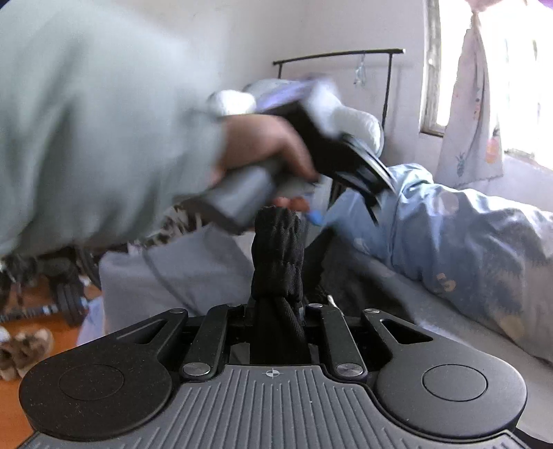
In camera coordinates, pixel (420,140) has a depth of 119 centimetres.
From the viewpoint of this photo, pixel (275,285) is 10 centimetres away.
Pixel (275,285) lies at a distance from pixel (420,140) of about 145 centimetres.
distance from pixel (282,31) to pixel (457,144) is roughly 153 centimetres
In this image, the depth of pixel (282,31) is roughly 158 centimetres.
